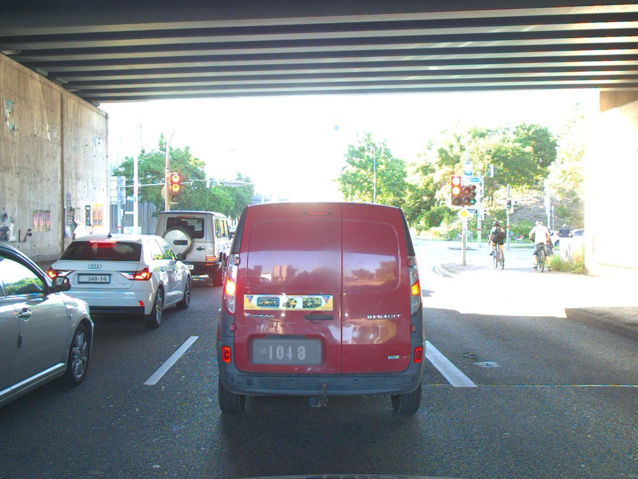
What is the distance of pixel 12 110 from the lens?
13.6 metres

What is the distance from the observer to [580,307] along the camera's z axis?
12.3 metres

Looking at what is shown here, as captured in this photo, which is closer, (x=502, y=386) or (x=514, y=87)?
(x=502, y=386)

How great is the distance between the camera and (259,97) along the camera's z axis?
19.1m

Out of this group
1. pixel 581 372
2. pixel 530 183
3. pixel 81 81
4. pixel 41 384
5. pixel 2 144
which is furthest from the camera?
pixel 530 183

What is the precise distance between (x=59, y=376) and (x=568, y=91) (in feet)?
54.2

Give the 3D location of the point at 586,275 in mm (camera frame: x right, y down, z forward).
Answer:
(7803, 1002, 18745)

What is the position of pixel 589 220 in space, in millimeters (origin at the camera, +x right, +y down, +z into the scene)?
(8308, -554, 19737)

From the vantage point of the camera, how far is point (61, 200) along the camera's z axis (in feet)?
53.9

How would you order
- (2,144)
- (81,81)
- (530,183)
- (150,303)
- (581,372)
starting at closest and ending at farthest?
(581,372) → (150,303) → (2,144) → (81,81) → (530,183)

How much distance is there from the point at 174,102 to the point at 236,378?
15.9m

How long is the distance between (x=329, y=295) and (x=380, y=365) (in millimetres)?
664

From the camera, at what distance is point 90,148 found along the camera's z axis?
60.4 feet

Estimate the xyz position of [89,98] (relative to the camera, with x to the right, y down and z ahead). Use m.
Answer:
(-7.03, -4.11, 19.80)

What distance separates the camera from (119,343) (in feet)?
28.8

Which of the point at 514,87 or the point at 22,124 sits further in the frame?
the point at 514,87

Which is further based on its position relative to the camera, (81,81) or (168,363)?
(81,81)

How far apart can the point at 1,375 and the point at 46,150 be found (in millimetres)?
11861

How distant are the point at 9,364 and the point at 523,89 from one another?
53.5 ft

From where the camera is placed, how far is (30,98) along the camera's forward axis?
47.2 ft

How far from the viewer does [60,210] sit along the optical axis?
16228 mm

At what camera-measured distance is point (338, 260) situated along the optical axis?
508 cm

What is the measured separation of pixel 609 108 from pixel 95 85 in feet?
48.4
